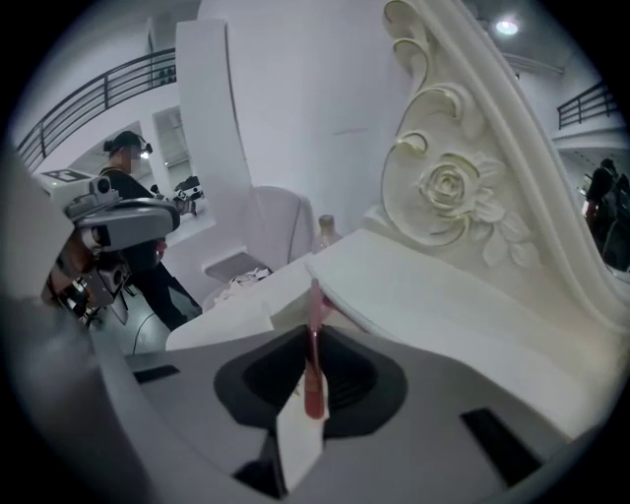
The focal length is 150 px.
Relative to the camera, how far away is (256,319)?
9.09 inches

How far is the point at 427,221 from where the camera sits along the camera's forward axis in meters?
0.15

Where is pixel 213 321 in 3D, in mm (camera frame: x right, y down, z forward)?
(-191, 129, 229)

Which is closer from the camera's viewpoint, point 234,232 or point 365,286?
point 365,286

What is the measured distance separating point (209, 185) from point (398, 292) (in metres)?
0.78

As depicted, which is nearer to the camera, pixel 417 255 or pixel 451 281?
pixel 451 281

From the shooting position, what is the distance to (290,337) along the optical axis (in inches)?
3.42

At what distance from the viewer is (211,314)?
0.24m

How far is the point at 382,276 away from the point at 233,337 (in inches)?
9.57

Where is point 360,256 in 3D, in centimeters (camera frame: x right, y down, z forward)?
(6.0, 0.6, 19.3)

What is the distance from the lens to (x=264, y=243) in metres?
0.67

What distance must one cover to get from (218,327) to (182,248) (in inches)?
24.59

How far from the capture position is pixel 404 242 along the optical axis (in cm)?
19.5

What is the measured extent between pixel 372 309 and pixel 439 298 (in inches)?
2.92

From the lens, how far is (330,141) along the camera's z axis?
25.2 centimetres

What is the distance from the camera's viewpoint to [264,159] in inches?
18.79

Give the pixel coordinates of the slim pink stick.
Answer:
(313, 364)

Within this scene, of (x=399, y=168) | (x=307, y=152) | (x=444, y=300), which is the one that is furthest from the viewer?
(x=307, y=152)
